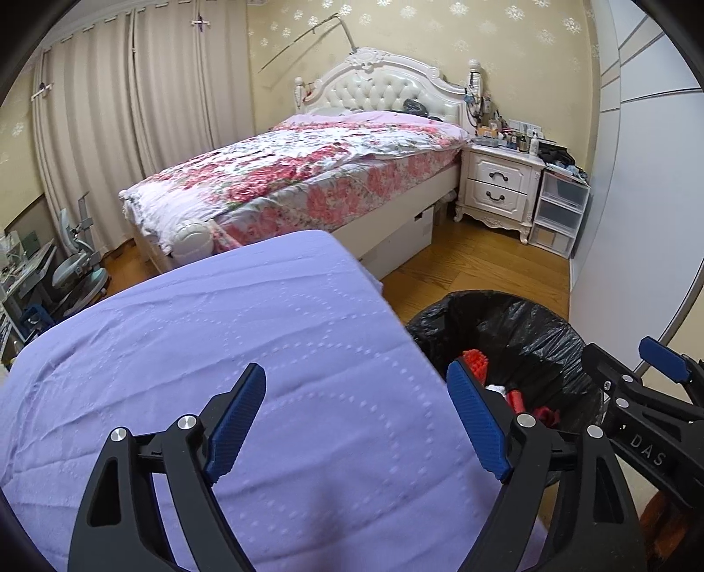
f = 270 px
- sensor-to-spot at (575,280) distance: 1111 millimeters
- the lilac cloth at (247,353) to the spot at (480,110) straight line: 2080 millimeters
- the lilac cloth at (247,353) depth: 210 millimeters
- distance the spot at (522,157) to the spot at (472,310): 1470 millimeters
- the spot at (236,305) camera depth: 258 millimeters
